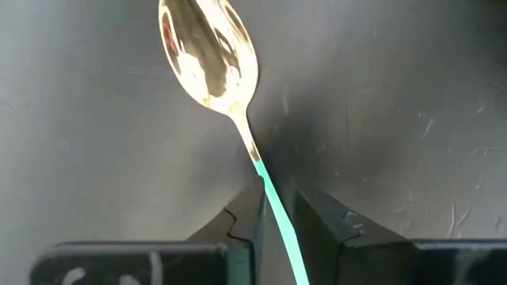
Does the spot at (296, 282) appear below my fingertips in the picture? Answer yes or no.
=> Yes
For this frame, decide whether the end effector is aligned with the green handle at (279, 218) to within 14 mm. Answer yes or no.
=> No
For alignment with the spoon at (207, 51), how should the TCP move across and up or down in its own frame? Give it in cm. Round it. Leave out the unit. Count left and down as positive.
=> [4, -6]
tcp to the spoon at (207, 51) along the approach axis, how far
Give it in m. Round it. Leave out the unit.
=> 0.05
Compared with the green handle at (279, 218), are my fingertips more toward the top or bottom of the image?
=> Top
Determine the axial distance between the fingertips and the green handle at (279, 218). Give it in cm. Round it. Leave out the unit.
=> 3
